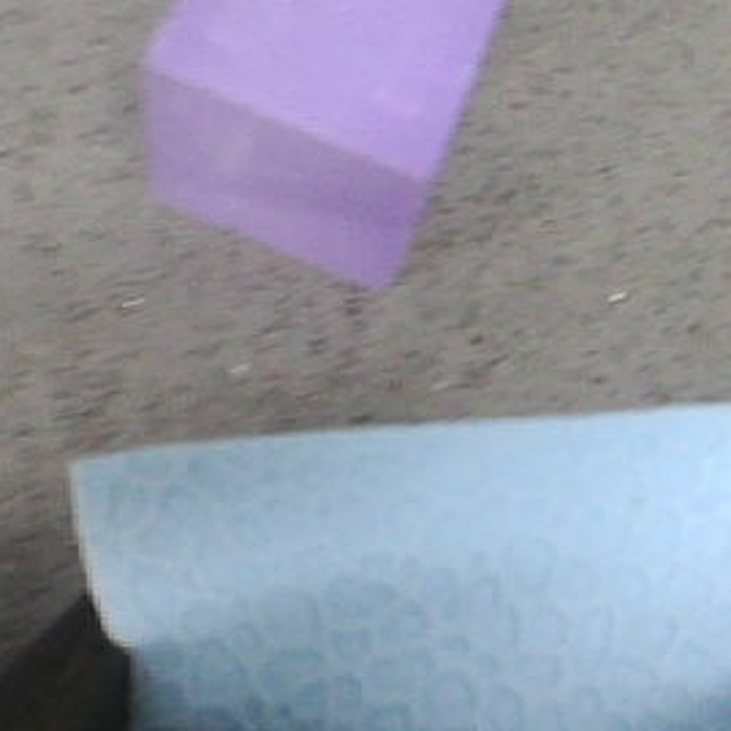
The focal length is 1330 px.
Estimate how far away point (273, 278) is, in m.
0.307
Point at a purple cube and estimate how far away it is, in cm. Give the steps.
Position in the image: (316, 50)
Opposite edges: (177, 1), (457, 119)
Size in the image = sqrt((457 - 177)**2 + (119 - 1)**2) = 304 px
Actual size ~ 5.8 cm
Distance = focal length * actual size / size in the image = 1330 * 5.8 / 304 = 25.4 cm
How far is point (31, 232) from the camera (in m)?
0.299
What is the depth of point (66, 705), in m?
0.092
